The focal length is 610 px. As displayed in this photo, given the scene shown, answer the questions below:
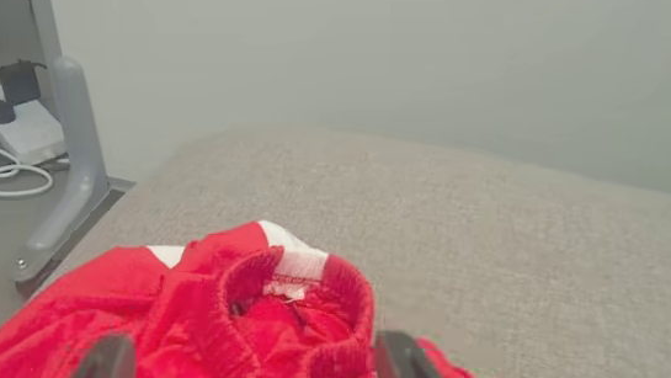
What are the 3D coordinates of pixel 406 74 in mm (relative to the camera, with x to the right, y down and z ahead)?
(67, -108, 621)

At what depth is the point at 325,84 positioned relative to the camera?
2.114 ft

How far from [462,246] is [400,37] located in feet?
1.123

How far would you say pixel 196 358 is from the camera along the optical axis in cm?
18.7

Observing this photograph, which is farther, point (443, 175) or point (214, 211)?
point (443, 175)

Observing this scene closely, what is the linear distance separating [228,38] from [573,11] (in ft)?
1.046

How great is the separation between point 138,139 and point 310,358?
2.025 ft

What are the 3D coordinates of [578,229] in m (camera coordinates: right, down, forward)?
(0.123, 0.022, 0.327)

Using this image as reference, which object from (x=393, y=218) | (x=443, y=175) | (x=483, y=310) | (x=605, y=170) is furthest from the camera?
(x=605, y=170)

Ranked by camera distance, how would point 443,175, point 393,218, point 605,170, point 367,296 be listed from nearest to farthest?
point 367,296, point 393,218, point 443,175, point 605,170

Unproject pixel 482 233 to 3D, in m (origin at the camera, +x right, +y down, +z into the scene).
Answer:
(0.073, 0.023, 0.317)

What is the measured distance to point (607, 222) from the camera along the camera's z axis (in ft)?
1.106

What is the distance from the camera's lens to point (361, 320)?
0.683 feet

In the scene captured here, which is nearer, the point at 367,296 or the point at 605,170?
the point at 367,296

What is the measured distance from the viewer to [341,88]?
2.108 feet

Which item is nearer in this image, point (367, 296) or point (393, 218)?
point (367, 296)

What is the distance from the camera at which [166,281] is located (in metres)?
0.214

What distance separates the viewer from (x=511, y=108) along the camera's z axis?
619mm

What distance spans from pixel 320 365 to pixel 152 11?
21.62 inches

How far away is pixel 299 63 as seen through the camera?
0.638 meters

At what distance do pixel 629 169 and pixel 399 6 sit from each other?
0.271 meters

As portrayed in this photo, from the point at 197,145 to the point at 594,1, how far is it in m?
0.362

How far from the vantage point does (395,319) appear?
0.259 metres
